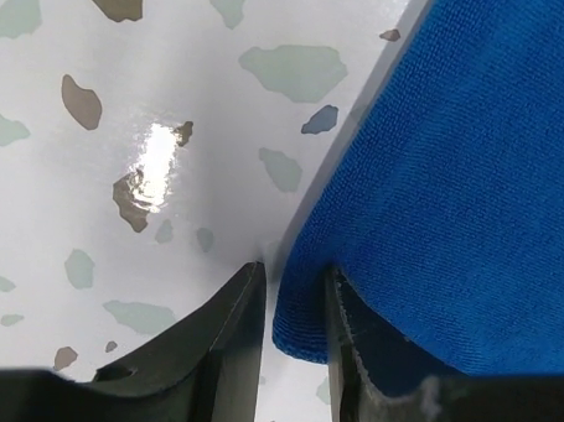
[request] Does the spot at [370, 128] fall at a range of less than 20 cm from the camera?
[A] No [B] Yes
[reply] B
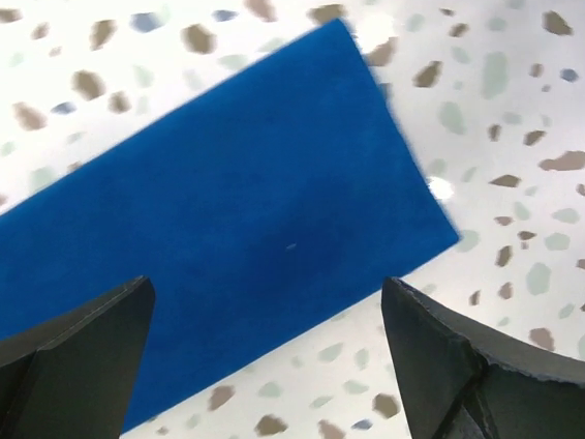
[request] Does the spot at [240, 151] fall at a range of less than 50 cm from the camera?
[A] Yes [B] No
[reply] A
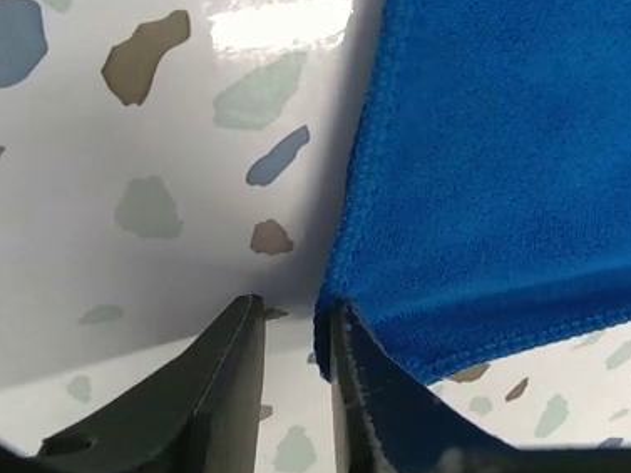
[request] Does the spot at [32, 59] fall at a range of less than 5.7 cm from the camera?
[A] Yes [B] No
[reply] B
